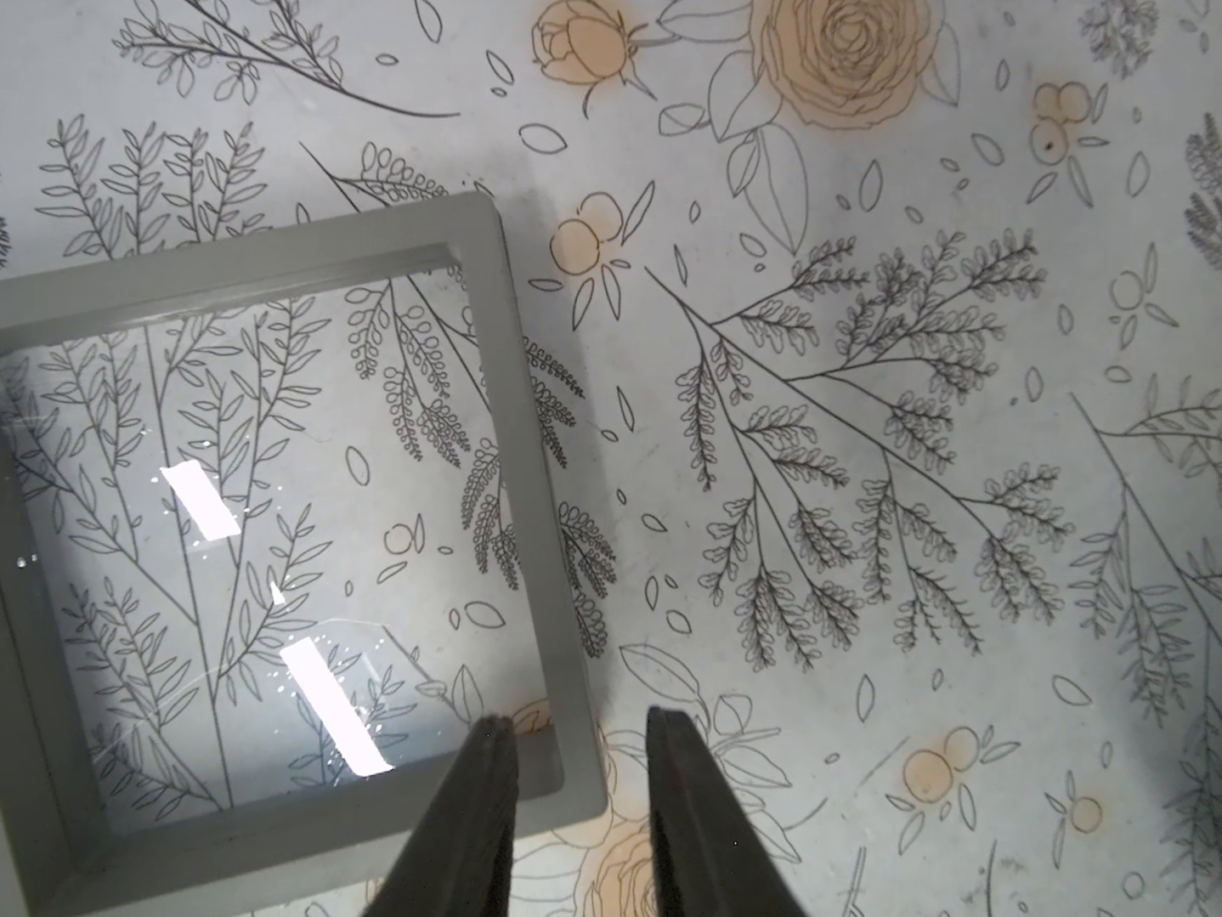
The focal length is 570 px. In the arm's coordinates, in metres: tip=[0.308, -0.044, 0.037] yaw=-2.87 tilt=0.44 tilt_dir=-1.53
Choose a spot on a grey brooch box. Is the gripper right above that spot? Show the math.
Grey brooch box: pixel (276, 850)
Going straight down, the gripper lands at: (564, 694)
Gap right in the image ≈ -0.055 m
Gap up in the image ≈ -0.029 m
Image right, in the arm's axes = (cos(yaw), sin(yaw)) = (cos(-2.87), sin(-2.87)) = (-0.963, -0.268)
Image up, in the arm's axes = (-sin(yaw), cos(yaw)) = (0.268, -0.963)
Move = gap right · image right + gap up · image up = -0.055 · (-0.963, -0.268) + (-0.029) · (0.268, -0.963) = (0.045, 0.043) m
Goal = tip + move = (0.308, -0.044) + (0.045, 0.043) = (0.353, -0.001) m
Length of the move = √(0.045² + 0.043²) = 0.062 m
Lined up (within 0.02 m)? 0.062 ≥ 0.02, so no
